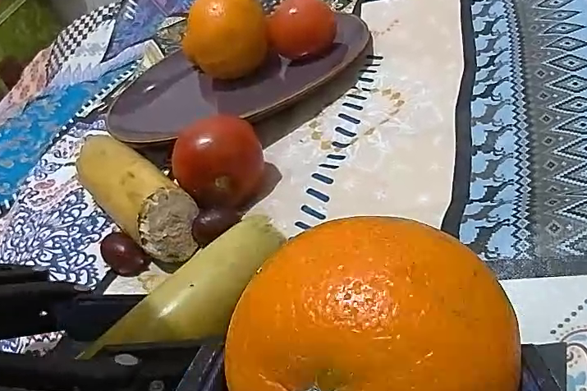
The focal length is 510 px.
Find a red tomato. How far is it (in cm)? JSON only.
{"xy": [217, 165], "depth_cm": 23.1}
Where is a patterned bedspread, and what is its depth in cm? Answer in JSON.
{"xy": [546, 102], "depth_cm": 22.3}
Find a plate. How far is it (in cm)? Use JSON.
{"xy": [172, 94], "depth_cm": 35.8}
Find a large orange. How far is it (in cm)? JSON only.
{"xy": [373, 347], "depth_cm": 8.7}
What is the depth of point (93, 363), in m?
0.13
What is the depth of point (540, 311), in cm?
15.7
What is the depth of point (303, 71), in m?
0.33
